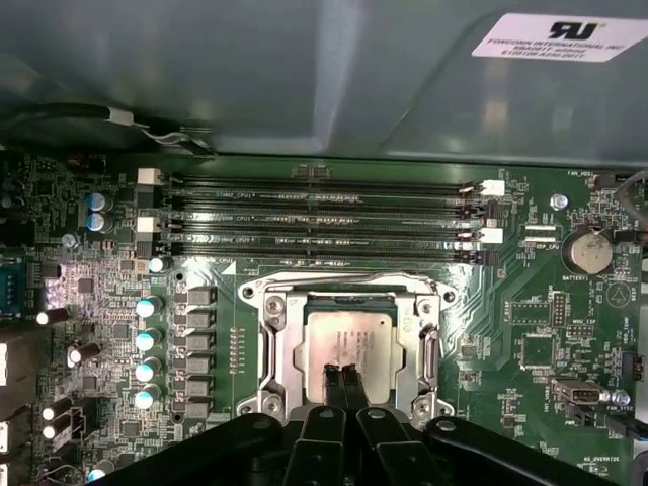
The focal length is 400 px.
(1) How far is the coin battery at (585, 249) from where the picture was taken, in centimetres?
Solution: 18.9 centimetres
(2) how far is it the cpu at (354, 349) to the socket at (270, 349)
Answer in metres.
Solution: 0.039 metres
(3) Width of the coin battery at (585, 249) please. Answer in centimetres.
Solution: 2.3 centimetres
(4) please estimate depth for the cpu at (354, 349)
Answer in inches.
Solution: 7.2 inches
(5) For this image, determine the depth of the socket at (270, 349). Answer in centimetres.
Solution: 18.6 centimetres
